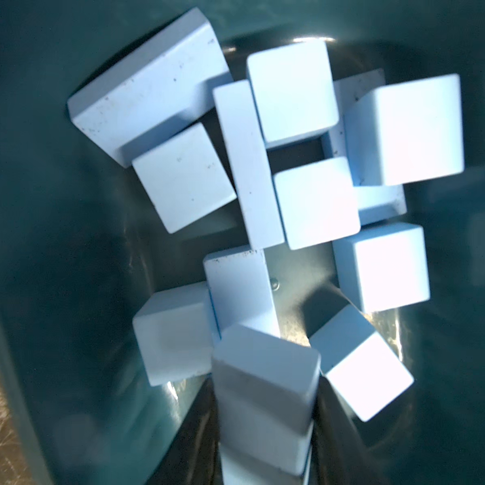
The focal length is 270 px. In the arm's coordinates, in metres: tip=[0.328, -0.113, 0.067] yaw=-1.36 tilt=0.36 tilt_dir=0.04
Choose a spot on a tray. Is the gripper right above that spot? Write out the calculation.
Tray: pixel (3, 210)
Where the gripper would land: (259, 388)
Offset right in the image ≈ -0.074 m
Offset up in the image ≈ 0.059 m
Image right, in the arm's axes = (cos(yaw), sin(yaw)) = (cos(-1.36), sin(-1.36)) = (0.209, -0.978)
Image up, in the arm's axes = (-sin(yaw), cos(yaw)) = (0.978, 0.209)
Move = offset right × image right + offset up × image up = -0.074 × (0.209, -0.978) + 0.059 × (0.978, 0.209) = (0.042, 0.085) m
Target = tip + move = (0.328, -0.113) + (0.042, 0.085) = (0.370, -0.028) m
Length of the move = √(0.042² + 0.085²) = 0.095 m
Lined up (within 0.02 m)? 0.095 ≥ 0.02, so no
